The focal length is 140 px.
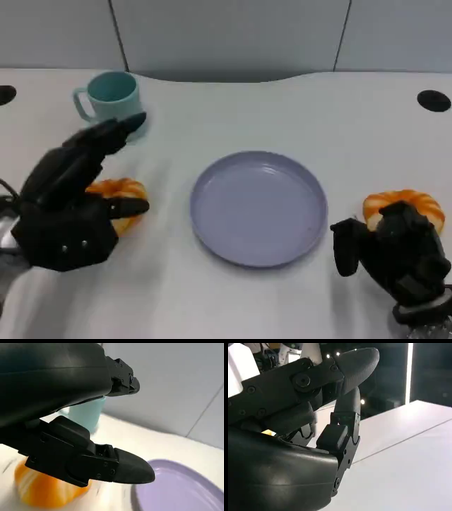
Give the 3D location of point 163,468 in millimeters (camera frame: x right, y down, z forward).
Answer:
(105, 88, 293)

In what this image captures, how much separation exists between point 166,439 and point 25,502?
38.0cm

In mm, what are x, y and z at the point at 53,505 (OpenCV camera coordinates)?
(-77, 99, 172)

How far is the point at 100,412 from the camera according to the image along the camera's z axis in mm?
323

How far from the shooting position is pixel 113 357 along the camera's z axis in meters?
0.39

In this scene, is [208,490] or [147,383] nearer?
[208,490]

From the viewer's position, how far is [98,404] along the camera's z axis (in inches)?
11.81

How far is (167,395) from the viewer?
438 mm

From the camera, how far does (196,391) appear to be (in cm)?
41.9

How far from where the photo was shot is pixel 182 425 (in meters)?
0.48

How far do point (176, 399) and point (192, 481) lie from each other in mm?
258

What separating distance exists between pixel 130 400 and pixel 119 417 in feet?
0.23

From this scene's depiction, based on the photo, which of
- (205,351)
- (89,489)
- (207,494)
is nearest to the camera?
(89,489)

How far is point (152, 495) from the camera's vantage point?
0.23m

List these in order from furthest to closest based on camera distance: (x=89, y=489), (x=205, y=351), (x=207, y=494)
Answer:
1. (x=205, y=351)
2. (x=207, y=494)
3. (x=89, y=489)

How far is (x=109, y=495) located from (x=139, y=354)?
1.203 ft

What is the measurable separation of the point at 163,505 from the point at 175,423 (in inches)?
12.77

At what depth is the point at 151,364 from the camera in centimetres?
39.9

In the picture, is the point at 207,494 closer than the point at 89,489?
No

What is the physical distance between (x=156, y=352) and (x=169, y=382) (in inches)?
3.73

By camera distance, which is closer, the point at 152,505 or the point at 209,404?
the point at 152,505

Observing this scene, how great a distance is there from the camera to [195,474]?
0.29m

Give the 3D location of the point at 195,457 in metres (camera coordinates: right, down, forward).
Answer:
(0.232, 0.084, 0.387)
